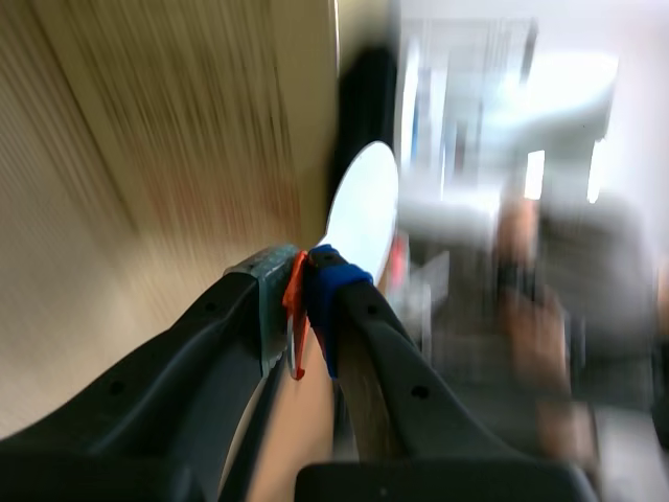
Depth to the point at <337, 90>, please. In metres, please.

0.123m

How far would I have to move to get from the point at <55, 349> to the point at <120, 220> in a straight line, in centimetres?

6.0cm

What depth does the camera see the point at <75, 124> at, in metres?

0.155m

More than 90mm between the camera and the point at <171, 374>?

no

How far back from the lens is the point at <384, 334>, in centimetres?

7.6cm

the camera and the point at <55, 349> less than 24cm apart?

yes

